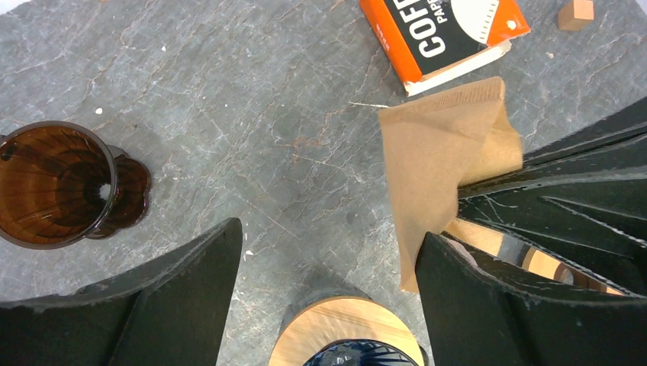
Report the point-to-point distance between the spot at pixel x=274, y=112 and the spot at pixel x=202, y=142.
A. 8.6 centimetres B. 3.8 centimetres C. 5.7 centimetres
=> A.
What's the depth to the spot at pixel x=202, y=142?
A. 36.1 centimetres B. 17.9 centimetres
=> A.
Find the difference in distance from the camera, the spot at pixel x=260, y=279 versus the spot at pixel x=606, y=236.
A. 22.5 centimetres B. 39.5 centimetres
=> A.
